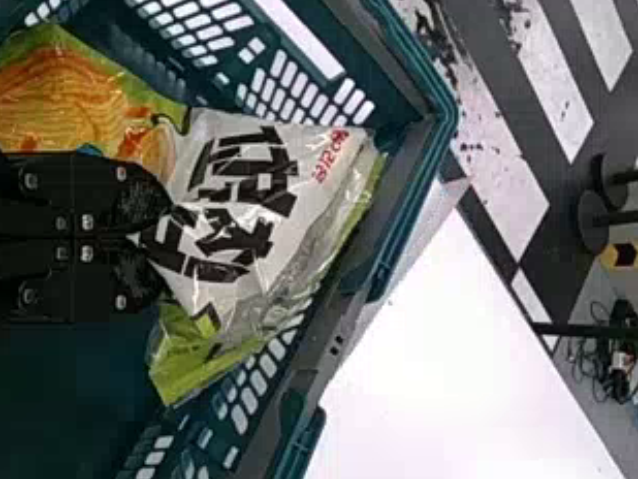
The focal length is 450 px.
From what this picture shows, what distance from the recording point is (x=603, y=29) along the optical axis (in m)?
2.630

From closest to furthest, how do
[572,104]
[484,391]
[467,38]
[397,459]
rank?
1. [397,459]
2. [484,391]
3. [467,38]
4. [572,104]

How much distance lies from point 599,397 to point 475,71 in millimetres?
1669

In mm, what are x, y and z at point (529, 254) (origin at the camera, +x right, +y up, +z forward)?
(910, -67, 1938)

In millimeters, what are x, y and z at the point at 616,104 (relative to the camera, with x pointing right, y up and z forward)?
(1756, 801, 2632)

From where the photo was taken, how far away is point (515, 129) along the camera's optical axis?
77.64 inches

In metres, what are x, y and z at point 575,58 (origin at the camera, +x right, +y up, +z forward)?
(1.368, 0.968, 2.381)

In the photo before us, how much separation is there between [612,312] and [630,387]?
0.378 meters

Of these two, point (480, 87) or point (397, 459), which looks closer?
point (397, 459)

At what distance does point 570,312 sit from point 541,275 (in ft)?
0.962

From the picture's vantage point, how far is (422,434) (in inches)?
16.77

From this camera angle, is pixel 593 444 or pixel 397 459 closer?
pixel 397 459

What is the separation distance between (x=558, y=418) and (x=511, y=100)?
5.681 feet

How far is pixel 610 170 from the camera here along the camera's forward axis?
246.0 centimetres

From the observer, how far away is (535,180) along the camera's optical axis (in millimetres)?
2029

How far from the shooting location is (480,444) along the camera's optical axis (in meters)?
0.471

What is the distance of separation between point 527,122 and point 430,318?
6.231 feet

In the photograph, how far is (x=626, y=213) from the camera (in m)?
2.097

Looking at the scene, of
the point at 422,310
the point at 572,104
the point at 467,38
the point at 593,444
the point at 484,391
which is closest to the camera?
the point at 422,310

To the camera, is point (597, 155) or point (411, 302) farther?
point (597, 155)

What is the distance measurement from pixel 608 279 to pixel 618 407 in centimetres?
65.3

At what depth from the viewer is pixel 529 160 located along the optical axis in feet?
6.610

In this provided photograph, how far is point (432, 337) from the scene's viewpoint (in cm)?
44.7
